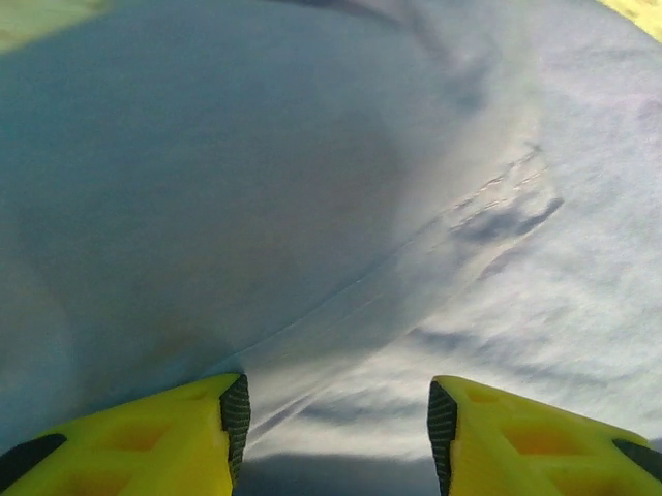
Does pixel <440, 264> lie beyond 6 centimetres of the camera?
Yes.
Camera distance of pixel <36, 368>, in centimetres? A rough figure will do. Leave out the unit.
8
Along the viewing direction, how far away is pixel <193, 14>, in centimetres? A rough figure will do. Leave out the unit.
9
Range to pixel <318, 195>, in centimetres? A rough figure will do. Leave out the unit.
10
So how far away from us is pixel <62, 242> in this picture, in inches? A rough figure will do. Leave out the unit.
3
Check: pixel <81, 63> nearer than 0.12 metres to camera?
Yes.
